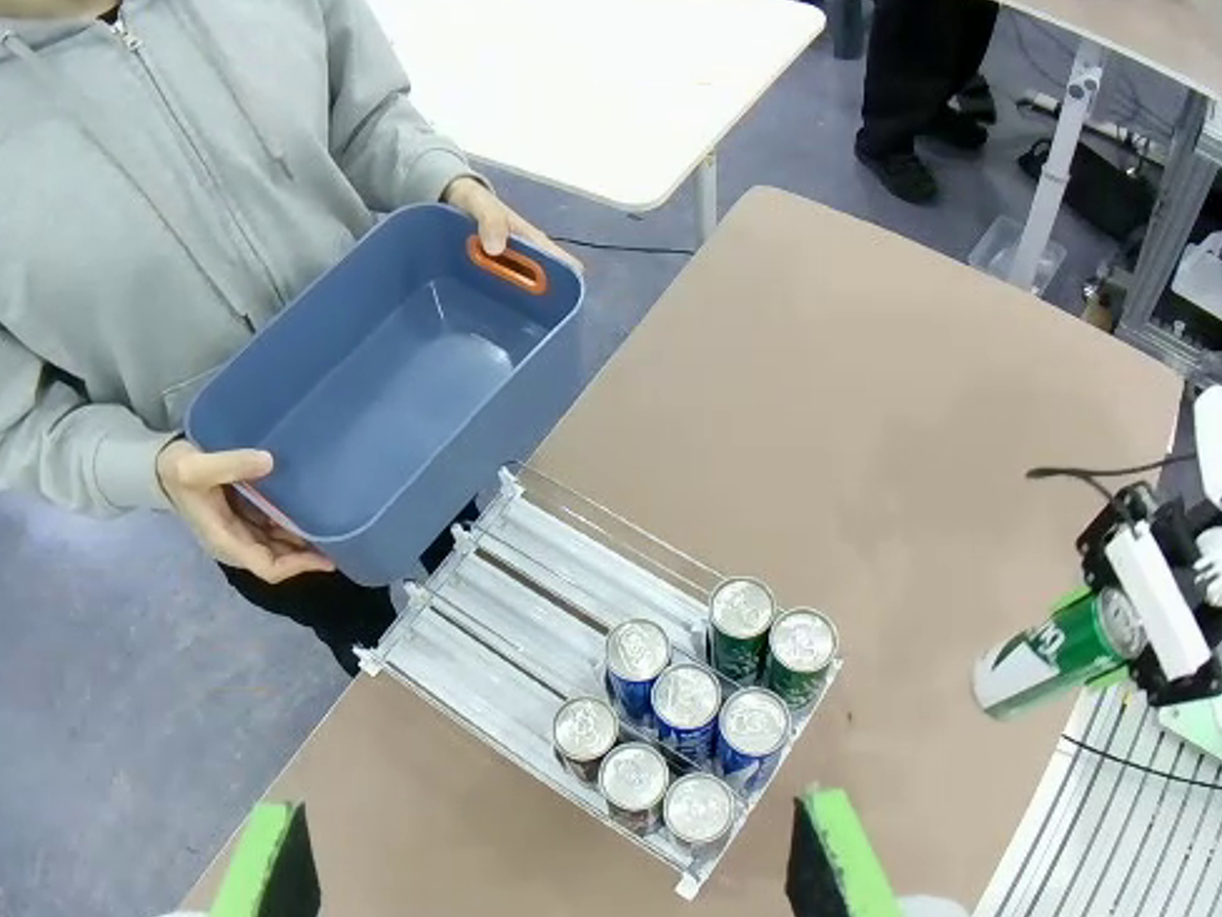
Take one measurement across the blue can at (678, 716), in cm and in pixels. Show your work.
Actual size ≈ 4.6 cm
Opposite edges: (654, 716), (717, 716)
Apparent size = 717 − 654 = 63 px
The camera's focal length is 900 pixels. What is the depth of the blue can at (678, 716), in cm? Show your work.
Depth = focal length × actual size / apparent size = 900 × 4.6 / 63 = 65.7 cm
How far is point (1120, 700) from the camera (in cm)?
85.2
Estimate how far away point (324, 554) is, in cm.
60.7
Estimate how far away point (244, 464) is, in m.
0.587
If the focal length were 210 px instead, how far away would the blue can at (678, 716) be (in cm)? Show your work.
Depth = focal length × actual size / apparent size = 210 × 4.6 / 63 = 15.3 cm
